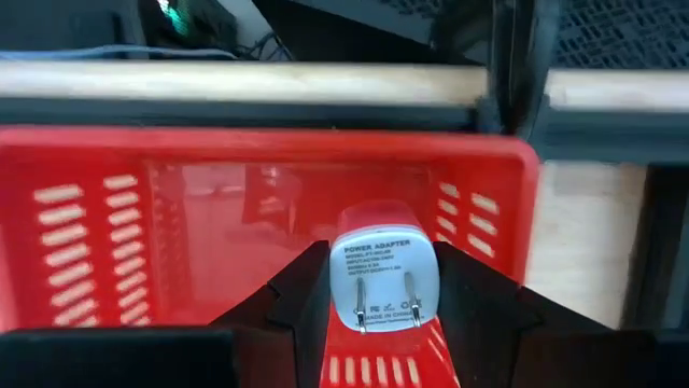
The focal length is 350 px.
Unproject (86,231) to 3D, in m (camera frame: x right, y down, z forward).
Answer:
(-0.091, 0.012, 0.120)

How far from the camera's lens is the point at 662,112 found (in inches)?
5.00

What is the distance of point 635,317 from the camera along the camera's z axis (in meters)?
0.157

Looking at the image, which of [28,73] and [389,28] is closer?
[28,73]

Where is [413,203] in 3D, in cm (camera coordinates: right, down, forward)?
(2.8, 0.3, 14.4)

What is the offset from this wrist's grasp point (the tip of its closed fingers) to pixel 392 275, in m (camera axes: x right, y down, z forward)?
(0.001, 0.002, -0.019)

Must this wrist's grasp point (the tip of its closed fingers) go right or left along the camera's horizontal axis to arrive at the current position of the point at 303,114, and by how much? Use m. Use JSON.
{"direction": "left", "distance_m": 0.026}

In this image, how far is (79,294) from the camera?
0.390 feet

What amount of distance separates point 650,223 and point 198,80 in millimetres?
199

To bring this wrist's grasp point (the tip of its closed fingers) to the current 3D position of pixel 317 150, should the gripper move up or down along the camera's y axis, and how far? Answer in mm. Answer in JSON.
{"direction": "up", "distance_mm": 31}

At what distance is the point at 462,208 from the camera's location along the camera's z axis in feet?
0.407

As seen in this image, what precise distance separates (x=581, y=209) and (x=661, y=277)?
0.041m

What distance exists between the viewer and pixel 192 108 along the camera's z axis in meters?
0.124

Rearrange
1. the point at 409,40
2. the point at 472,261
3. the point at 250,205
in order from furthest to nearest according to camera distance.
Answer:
the point at 409,40
the point at 250,205
the point at 472,261

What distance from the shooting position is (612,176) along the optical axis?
0.151 meters

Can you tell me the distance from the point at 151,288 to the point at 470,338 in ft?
0.447

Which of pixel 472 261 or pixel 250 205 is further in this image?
pixel 250 205

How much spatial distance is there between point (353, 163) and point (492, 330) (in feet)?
0.289

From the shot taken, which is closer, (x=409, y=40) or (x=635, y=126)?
(x=635, y=126)

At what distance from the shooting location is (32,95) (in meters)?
0.127

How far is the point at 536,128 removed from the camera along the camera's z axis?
117 millimetres

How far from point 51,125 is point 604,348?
16.9cm

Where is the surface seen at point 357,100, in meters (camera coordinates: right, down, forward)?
(0.004, -0.039, 0.143)

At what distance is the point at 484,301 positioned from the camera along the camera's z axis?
0.229 feet

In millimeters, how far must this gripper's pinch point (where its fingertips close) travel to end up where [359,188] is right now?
41

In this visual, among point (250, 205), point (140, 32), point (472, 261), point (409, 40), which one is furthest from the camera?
point (140, 32)

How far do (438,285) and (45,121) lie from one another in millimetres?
148
